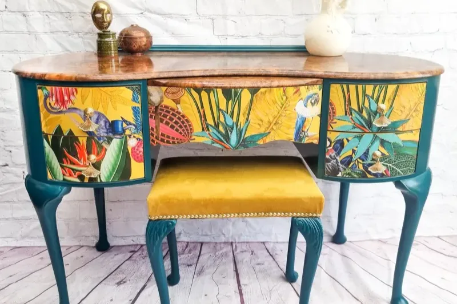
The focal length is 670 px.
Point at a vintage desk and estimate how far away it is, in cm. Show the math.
Location: (225, 116)
Edge pixels: (23, 126), (431, 122)
Size in pixels = √((431 − 23)² + (126 − 122)²) = 408 px
Real size ≈ 111.7 cm
Distance = focal length × real size / size in pixels = 670 × 111.7 / 408 = 183.4 cm
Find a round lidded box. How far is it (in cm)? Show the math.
Location: (135, 40)
Edge pixels: (117, 38), (152, 41)
Size in pixels = √((152 − 117)² + (41 − 38)²) = 35 px
Real size ≈ 10.9 cm
Distance = focal length × real size / size in pixels = 670 × 10.9 / 35 = 208.7 cm
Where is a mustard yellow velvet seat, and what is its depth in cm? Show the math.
Location: (233, 189)
Edge pixels: (151, 190), (319, 189)
Size in pixels = √((319 − 151)² + (190 − 189)²) = 168 px
Real size ≈ 46.7 cm
Distance = focal length × real size / size in pixels = 670 × 46.7 / 168 = 186.2 cm
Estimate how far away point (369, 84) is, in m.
1.81
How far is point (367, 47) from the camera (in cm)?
233.5
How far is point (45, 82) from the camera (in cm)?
177.2
